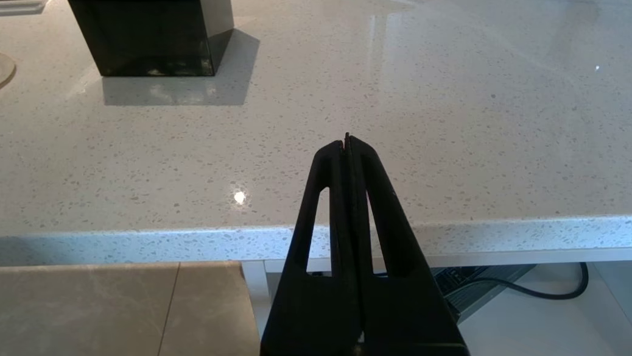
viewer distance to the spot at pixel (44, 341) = 1094 mm
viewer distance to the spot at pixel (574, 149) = 343 mm
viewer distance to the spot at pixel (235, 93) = 406 mm
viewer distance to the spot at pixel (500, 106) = 389 mm
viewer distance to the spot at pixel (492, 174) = 323 mm
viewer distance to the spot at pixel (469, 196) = 306 mm
